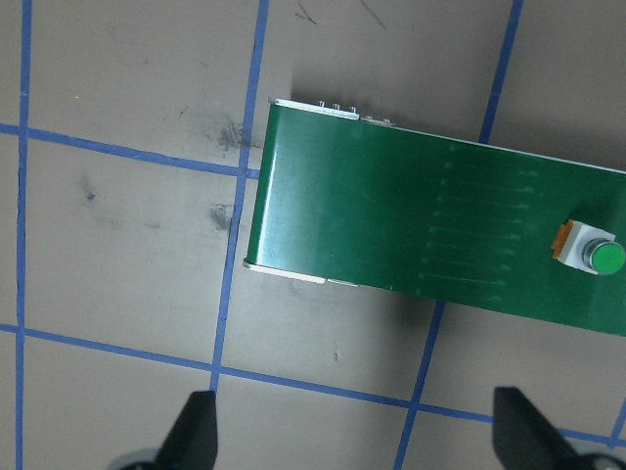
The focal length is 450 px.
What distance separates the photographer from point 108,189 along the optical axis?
1.624ft

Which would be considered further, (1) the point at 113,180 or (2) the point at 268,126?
(1) the point at 113,180

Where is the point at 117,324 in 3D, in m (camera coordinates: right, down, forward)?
(-0.236, 0.109, 0.532)

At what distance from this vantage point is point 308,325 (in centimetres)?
51.9

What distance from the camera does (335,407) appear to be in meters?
0.54

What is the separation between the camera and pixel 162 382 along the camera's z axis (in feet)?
1.79

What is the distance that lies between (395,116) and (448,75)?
6.4cm

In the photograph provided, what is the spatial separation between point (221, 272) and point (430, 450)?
13.04 inches

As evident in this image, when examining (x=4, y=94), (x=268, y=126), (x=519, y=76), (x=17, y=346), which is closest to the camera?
(x=268, y=126)

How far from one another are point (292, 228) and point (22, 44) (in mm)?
344

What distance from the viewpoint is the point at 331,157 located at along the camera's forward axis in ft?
1.33

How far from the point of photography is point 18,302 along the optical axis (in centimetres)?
53.3

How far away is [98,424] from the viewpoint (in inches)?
22.24

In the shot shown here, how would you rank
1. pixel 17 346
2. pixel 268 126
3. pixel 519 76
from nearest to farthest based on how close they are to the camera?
pixel 268 126
pixel 519 76
pixel 17 346

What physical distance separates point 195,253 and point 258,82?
0.20 metres

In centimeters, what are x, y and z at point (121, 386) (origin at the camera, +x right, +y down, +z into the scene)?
(-24.0, 18.8, 55.1)

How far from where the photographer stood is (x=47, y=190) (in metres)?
0.50

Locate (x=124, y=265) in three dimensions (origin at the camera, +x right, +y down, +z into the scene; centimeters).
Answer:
(-22.1, 3.8, 51.4)

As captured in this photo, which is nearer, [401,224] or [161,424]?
[401,224]

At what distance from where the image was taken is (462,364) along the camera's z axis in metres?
0.52

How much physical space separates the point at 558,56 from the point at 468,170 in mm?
160

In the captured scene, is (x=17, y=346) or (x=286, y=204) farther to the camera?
(x=17, y=346)

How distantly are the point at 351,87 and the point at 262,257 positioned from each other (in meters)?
0.19
